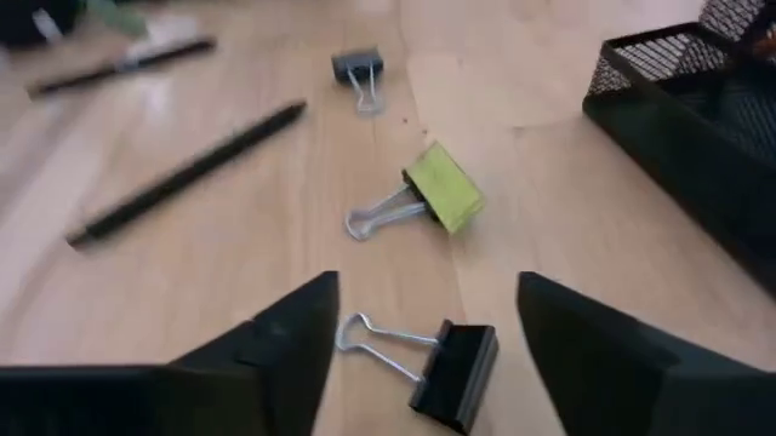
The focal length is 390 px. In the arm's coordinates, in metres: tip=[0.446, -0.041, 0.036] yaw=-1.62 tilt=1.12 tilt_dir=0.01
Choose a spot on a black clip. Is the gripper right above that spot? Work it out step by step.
Black clip: at (426, 362)
Spot straight below the gripper: (433, 346)
Error right in the image ≈ -0.003 m
Error up in the image ≈ -0.003 m
Image right, in the arm's axes = (cos(yaw), sin(yaw)) = (cos(-1.62), sin(-1.62)) = (-0.049, -0.999)
Image up, in the arm's axes = (-sin(yaw), cos(yaw)) = (0.999, -0.049)
Move = error right × image right + error up × image up = -0.003 × (-0.049, -0.999) + (-0.003) × (0.999, -0.049) = (-0.003, 0.003) m
Goal = tip + move = (0.446, -0.041) + (-0.003, 0.003) = (0.443, -0.038) m
Distance to move = √((-0.003)² + 0.003²) = 0.004 m
Lined up (within 0.02 m)? 0.004 < 0.02, so yes
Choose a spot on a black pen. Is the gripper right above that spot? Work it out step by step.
Black pen: at (182, 176)
Spot straight below the gripper: (433, 346)
Error right in the image ≈ -0.127 m
Error up in the image ≈ 0.100 m
Image right, in the arm's axes = (cos(yaw), sin(yaw)) = (cos(-1.62), sin(-1.62)) = (-0.049, -0.999)
Image up, in the arm's axes = (-sin(yaw), cos(yaw)) = (0.999, -0.049)
Move = error right × image right + error up × image up = -0.127 × (-0.049, -0.999) + 0.100 × (0.999, -0.049) = (0.106, 0.122) m
Goal = tip + move = (0.446, -0.041) + (0.106, 0.122) = (0.552, 0.081) m
Distance to move = √(0.106² + 0.122²) = 0.162 m
Lined up (within 0.02 m)? 0.162 ≥ 0.02, so no
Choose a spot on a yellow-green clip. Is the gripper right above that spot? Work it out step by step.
Yellow-green clip: at (424, 201)
Spot straight below the gripper: (433, 346)
Error right in the image ≈ 0.002 m
Error up in the image ≈ 0.070 m
Image right, in the arm's axes = (cos(yaw), sin(yaw)) = (cos(-1.62), sin(-1.62)) = (-0.049, -0.999)
Image up, in the arm's axes = (-sin(yaw), cos(yaw)) = (0.999, -0.049)
Move = error right × image right + error up × image up = 0.002 × (-0.049, -0.999) + 0.070 × (0.999, -0.049) = (0.070, -0.005) m
Goal = tip + move = (0.446, -0.041) + (0.070, -0.005) = (0.516, -0.046) m
Distance to move = √(0.070² + (-0.005)²) = 0.070 m
Lined up (within 0.02 m)? 0.070 ≥ 0.02, so no
